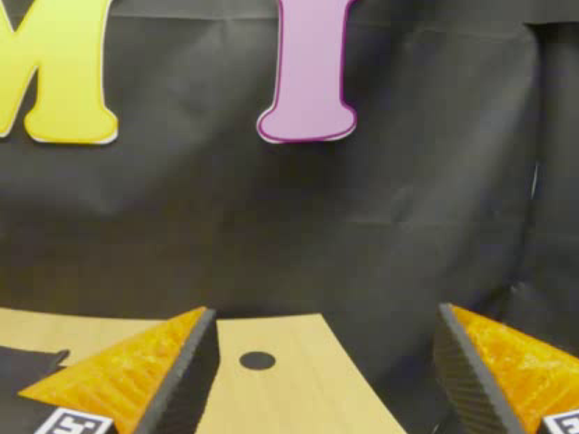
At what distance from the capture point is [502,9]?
2.237 ft

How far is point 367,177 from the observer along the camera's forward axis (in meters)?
0.751

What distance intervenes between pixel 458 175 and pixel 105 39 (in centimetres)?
65.3

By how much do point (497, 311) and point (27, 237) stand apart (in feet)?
3.033

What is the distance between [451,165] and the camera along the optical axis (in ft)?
2.516

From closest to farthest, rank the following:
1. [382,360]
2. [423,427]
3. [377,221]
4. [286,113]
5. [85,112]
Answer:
[85,112]
[286,113]
[377,221]
[382,360]
[423,427]

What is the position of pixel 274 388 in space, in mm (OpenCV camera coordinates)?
(-26, 281, 600)

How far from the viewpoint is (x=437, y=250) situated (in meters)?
0.815

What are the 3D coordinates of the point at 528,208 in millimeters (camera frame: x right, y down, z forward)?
(475, -1, 808)

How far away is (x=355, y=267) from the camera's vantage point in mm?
815

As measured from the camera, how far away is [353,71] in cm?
67.4

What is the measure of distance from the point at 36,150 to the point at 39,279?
263 mm

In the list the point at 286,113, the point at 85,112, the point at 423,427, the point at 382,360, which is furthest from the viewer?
the point at 423,427

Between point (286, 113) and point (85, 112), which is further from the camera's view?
point (286, 113)

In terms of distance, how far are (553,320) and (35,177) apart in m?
0.982

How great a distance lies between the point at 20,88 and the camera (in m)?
0.561

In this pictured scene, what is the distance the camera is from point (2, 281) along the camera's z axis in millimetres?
680

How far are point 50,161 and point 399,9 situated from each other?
24.94 inches

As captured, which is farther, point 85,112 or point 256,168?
point 256,168

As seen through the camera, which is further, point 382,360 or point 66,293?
point 382,360

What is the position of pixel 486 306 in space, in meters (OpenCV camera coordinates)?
(0.407, 0.231, 0.871)

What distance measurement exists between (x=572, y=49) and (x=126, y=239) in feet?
2.855

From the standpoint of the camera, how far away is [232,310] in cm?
80.9
